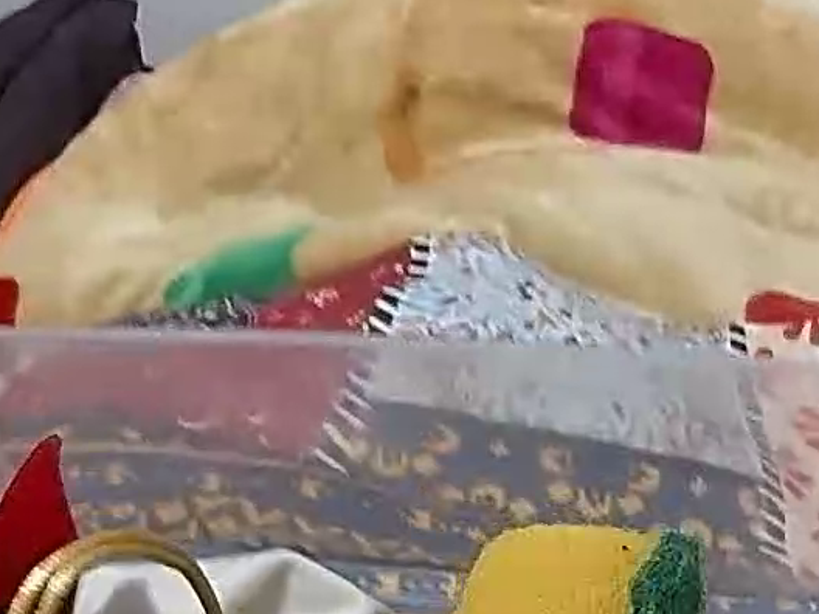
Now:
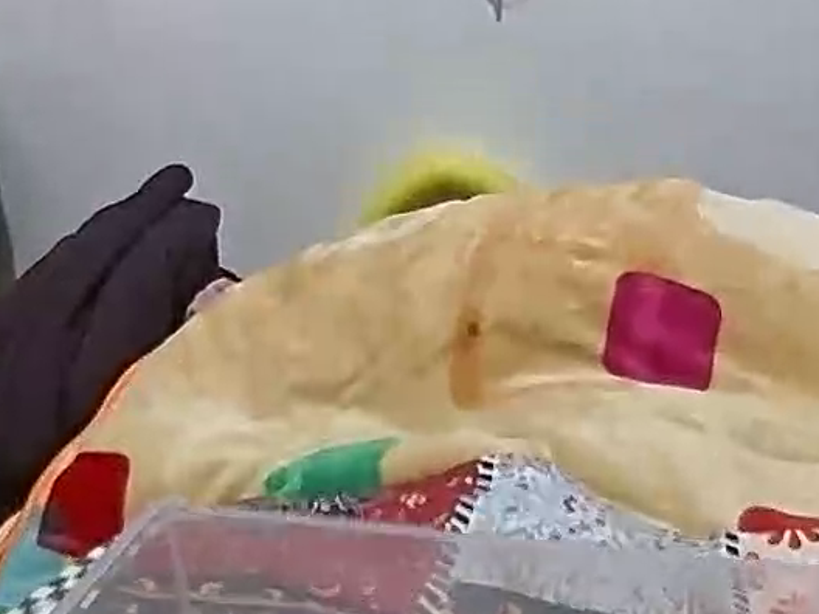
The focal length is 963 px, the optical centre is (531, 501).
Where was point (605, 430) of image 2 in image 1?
[573, 201]
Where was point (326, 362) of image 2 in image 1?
[244, 145]
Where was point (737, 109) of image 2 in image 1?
out of view
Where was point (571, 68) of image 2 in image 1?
out of view
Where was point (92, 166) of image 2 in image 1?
out of view
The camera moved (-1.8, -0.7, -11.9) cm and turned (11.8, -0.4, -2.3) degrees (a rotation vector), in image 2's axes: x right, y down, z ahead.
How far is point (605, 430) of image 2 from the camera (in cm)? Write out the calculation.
In image 1: (573, 201)
Lens distortion: too large to triangulate
Depth ≈ 62.9 cm
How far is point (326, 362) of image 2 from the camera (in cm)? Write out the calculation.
In image 1: (244, 145)
Lens distortion: too large to triangulate
Depth ≈ 75.7 cm
